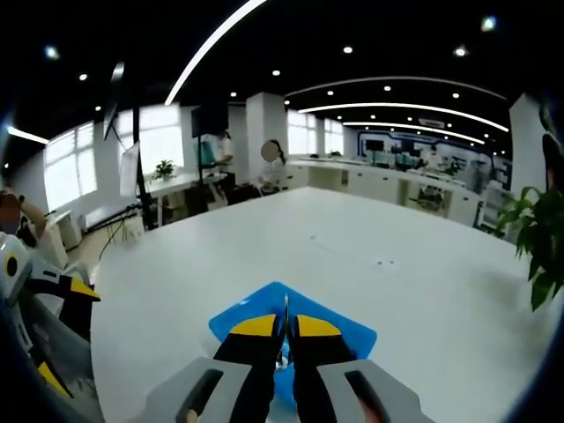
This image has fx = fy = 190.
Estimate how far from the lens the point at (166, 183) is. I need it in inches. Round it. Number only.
80
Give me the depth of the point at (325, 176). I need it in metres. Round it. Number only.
3.48
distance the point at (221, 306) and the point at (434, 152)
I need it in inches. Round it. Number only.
215
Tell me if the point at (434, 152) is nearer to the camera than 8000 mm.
Yes.
